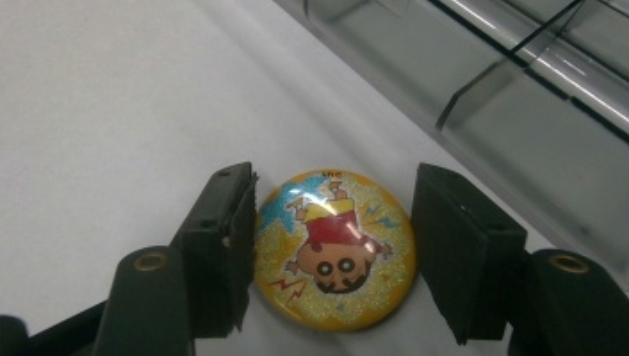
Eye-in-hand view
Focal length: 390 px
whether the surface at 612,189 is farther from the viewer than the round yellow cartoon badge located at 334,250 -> Yes
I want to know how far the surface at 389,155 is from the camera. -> Estimated at 0.122 meters.
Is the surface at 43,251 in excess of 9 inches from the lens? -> No
